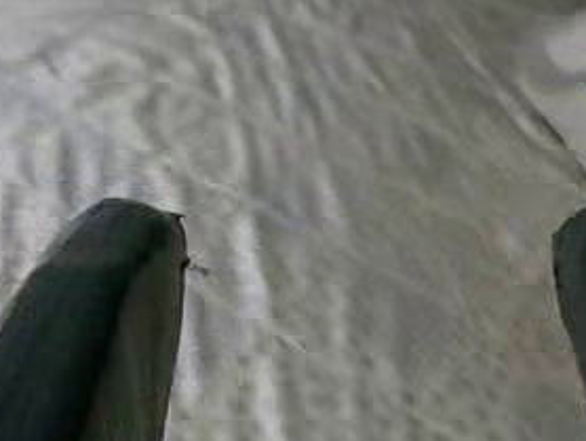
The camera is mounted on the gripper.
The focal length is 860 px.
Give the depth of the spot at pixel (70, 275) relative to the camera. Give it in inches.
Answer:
About 3.1 inches
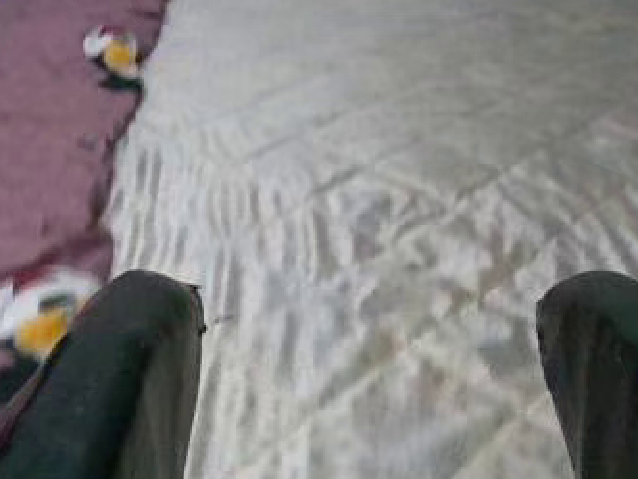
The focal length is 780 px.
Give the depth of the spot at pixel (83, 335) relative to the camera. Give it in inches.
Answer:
About 3.1 inches
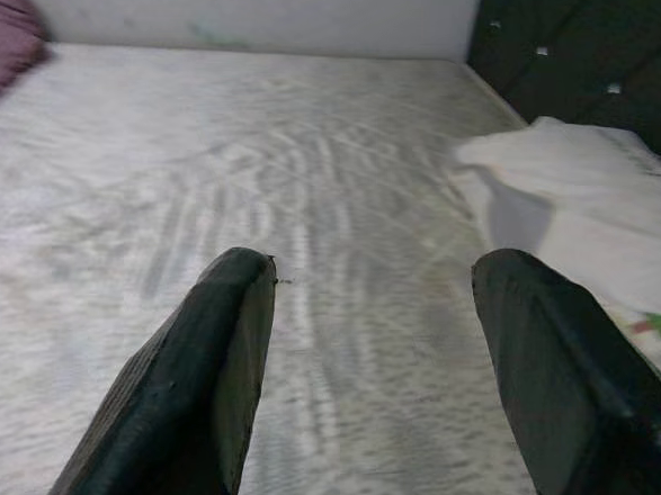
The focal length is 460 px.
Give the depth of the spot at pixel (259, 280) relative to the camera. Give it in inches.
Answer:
About 3.4 inches
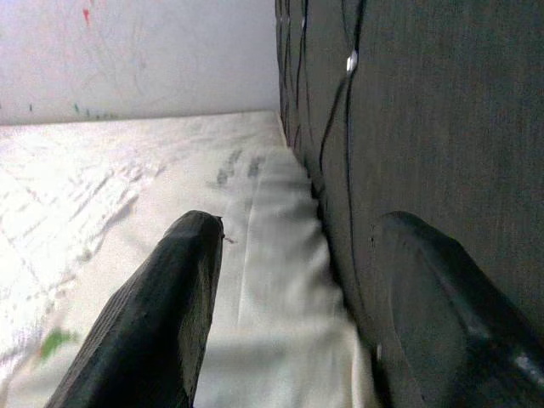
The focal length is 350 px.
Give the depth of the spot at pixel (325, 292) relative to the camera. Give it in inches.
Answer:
About 12.3 inches
